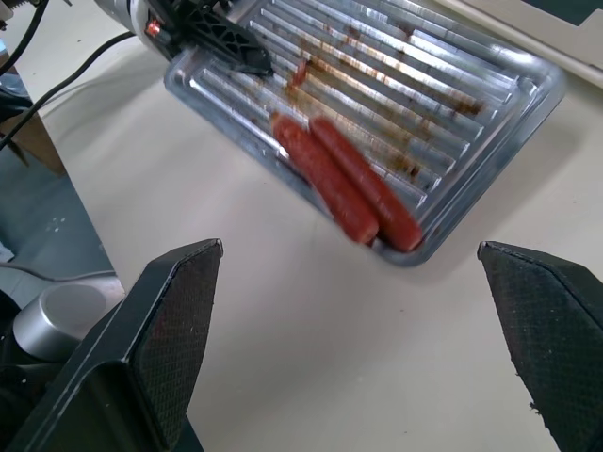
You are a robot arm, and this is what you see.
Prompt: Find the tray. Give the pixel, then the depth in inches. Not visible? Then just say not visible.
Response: (451, 84), 9.3 inches

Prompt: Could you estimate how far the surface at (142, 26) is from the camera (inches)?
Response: Maybe 11.1 inches.

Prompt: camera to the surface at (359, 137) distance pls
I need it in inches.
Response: Depth: 9.6 inches.

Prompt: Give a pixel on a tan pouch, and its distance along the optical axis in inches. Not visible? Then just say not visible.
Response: not visible

